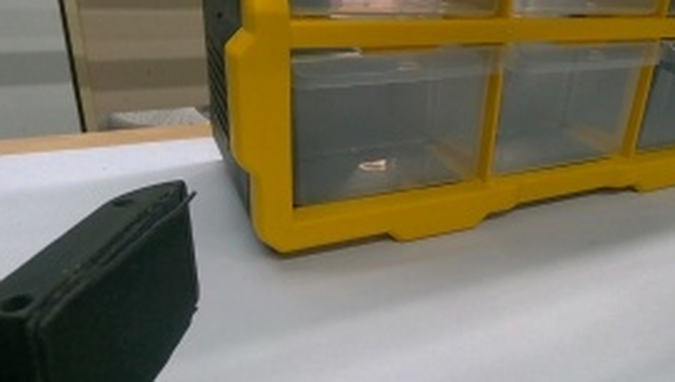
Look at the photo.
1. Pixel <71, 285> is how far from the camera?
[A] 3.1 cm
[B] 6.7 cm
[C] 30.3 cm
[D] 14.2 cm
B
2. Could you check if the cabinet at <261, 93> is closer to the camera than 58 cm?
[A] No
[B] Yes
B
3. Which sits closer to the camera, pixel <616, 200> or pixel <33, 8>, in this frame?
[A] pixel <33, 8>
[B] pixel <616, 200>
B
